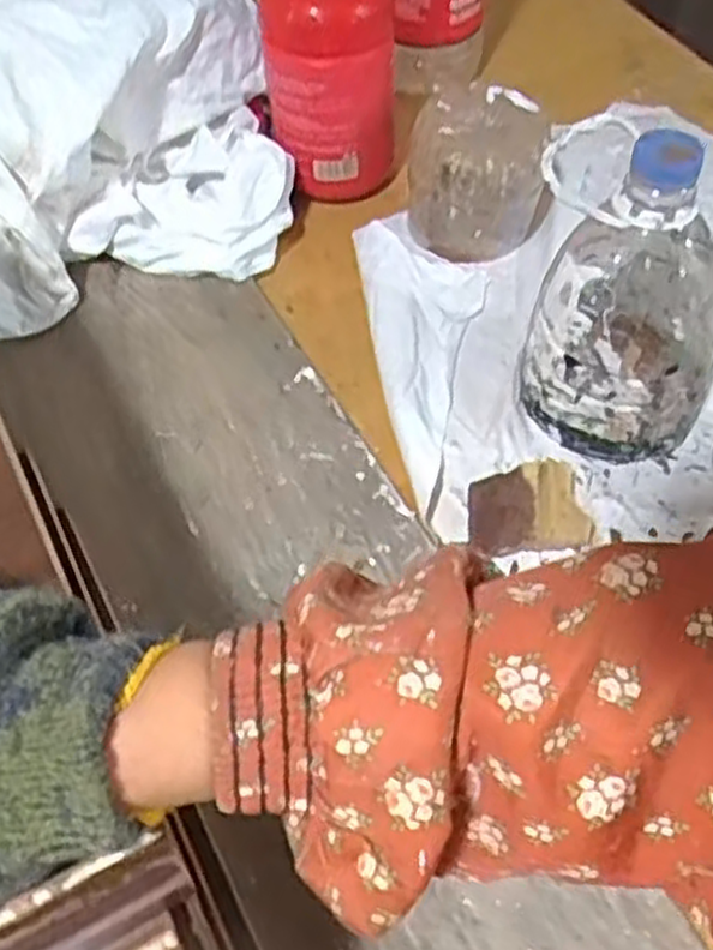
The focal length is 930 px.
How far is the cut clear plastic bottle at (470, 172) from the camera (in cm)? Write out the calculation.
Opposite edges: (477, 81), (477, 262)
Physical span ≈ 12.3 cm
Span in pixels = 262 - 81 = 181 px
Distance from the camera = focal length · physical span / span in pixels = 930 · 12.3 / 181 = 63.2 cm
